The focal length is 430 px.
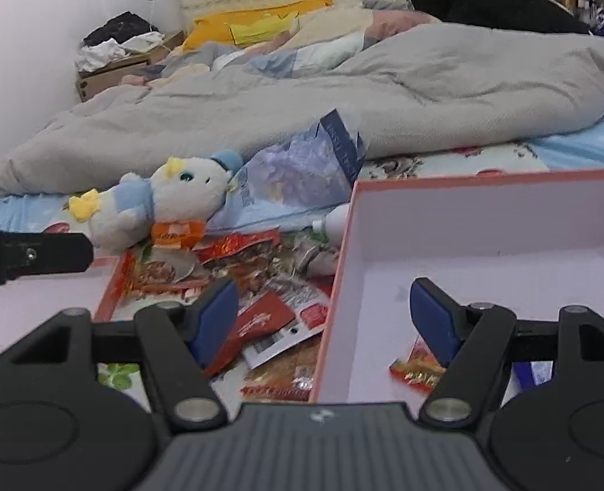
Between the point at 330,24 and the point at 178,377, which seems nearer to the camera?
the point at 178,377

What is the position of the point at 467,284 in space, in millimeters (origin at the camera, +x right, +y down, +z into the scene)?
(193, 50, 479)

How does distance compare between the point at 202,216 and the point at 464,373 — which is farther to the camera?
the point at 202,216

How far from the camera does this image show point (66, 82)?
168.2 cm

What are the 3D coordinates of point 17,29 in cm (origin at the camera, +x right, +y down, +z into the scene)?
(-117.4, -80.9, 128.8)

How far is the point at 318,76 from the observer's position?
964 millimetres

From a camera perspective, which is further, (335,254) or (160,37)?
(160,37)

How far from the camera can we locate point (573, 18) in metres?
0.95

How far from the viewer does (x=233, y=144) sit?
715 mm

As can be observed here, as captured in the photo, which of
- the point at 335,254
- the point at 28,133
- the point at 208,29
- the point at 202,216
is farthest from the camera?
the point at 208,29

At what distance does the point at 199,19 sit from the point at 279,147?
1.49 m

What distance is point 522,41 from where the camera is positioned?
820 mm

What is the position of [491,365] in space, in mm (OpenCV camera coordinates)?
(33, 22, 69)

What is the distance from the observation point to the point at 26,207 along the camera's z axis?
81.0 cm

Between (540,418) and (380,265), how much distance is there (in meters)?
0.48

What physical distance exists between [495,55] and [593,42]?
23.6cm

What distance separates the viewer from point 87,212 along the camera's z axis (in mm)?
596

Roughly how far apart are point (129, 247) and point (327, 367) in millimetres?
454

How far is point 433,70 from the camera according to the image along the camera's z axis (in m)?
0.82

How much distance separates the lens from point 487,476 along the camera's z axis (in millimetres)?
45

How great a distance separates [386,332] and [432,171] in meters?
0.32

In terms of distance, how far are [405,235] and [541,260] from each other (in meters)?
0.18

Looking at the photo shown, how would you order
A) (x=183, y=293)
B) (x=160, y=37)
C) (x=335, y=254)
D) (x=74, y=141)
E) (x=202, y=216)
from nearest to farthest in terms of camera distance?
(x=335, y=254) → (x=183, y=293) → (x=202, y=216) → (x=74, y=141) → (x=160, y=37)
